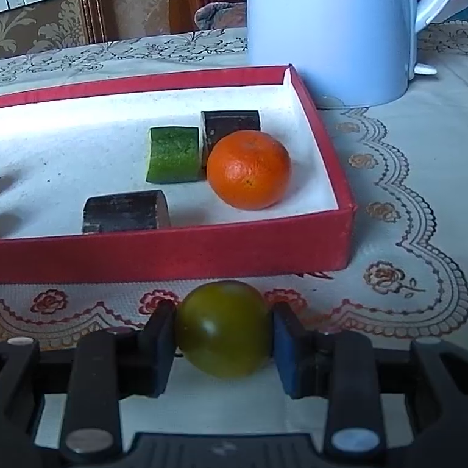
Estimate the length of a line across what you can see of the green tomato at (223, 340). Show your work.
True size: about 3.0 cm
Edge pixels: (223, 281), (223, 378)
Size in the image = 378 - 281 = 97 px
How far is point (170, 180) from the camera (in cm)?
25.6
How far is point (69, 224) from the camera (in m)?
0.240
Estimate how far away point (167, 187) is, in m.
0.260
